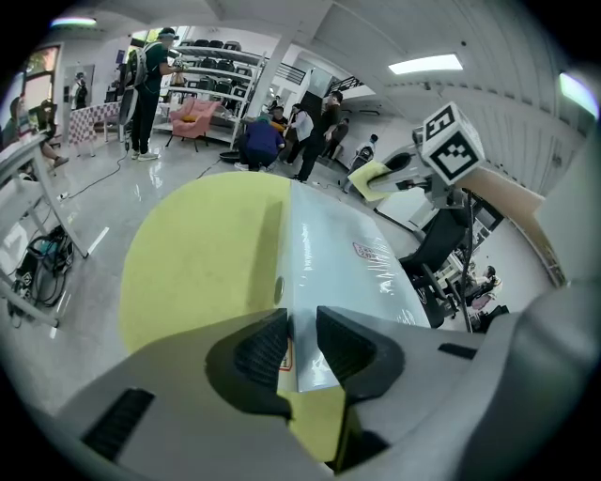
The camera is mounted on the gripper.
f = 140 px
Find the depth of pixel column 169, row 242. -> About 13.7 centimetres.
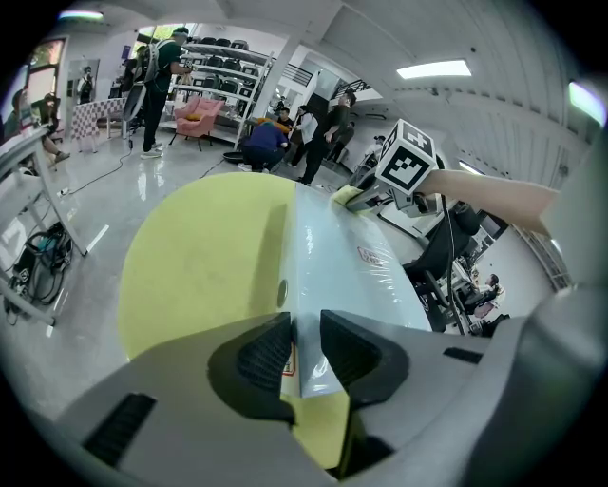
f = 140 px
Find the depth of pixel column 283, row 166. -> About 282.9 centimetres.
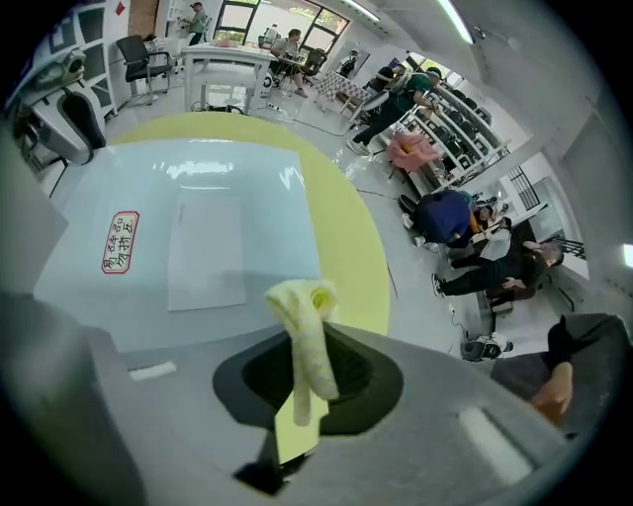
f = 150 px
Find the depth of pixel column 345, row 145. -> About 198.3 centimetres.
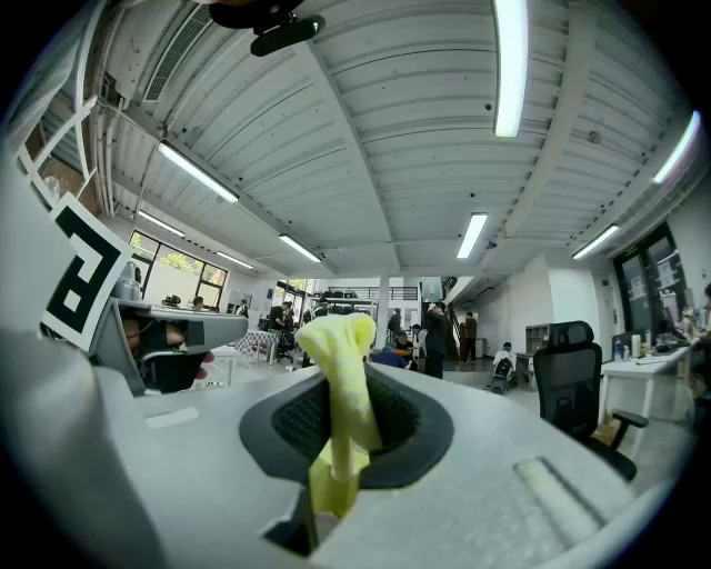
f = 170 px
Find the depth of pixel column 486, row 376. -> About 275.0 centimetres.
